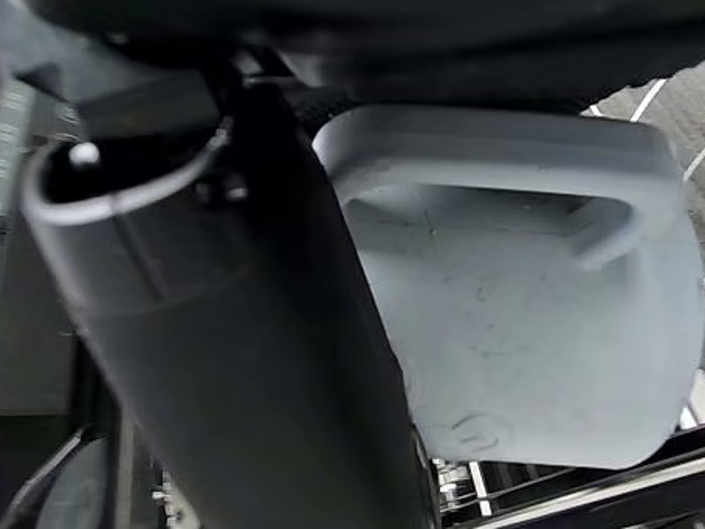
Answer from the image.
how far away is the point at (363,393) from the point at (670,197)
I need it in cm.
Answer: 5.5
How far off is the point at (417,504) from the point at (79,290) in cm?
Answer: 5.5
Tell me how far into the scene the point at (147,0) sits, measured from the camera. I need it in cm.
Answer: 4.5
